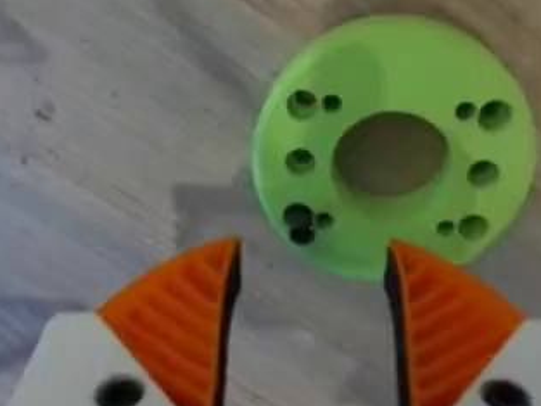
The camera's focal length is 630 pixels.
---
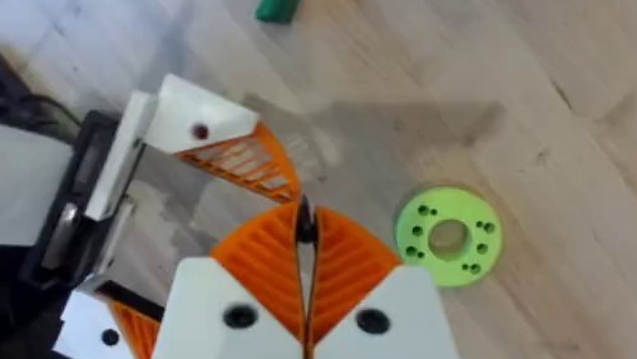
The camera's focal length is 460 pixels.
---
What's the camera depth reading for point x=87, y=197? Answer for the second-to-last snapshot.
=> Point x=87, y=197 appears at a camera distance of 23.8 centimetres.
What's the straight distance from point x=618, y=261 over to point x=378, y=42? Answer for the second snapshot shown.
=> The estimated distance from point x=378, y=42 to point x=618, y=261 is 28.9 centimetres.
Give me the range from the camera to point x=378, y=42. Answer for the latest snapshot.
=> Point x=378, y=42 appears at a camera distance of 40.3 centimetres.
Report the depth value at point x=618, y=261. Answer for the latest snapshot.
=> The depth of point x=618, y=261 is 42.1 centimetres.
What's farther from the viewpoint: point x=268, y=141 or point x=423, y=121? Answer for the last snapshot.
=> For point x=268, y=141 versus point x=423, y=121, the deeper object is point x=423, y=121.
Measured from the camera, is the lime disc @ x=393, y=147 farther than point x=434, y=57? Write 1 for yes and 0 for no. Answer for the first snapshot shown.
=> 1
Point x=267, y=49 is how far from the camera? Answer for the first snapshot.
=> Measured from the camera, point x=267, y=49 is 20.5 centimetres away.
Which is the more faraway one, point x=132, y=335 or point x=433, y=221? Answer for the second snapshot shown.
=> Seen from the camera, of point x=132, y=335 and point x=433, y=221 the further one is point x=433, y=221.
